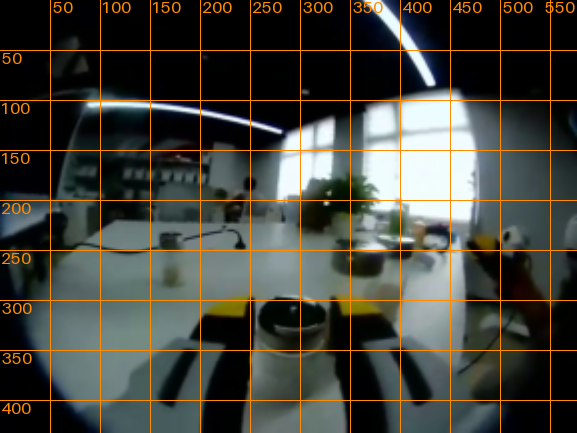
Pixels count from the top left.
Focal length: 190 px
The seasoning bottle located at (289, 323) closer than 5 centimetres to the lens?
No.
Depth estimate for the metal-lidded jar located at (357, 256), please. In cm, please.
15.4
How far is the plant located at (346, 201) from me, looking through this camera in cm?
100.6
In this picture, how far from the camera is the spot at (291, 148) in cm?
429.4
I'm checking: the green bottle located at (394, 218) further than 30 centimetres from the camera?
Yes.
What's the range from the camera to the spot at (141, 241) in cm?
45.9
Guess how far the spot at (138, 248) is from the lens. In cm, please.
38.6
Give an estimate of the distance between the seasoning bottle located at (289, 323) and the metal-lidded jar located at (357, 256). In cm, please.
8.5
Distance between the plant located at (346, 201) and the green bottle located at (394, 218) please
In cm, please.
38.4
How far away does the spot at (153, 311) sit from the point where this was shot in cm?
17.4
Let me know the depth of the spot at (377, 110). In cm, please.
250.0
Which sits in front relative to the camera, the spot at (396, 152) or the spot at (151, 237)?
spot at (151, 237)
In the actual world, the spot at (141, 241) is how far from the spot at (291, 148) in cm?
419.8
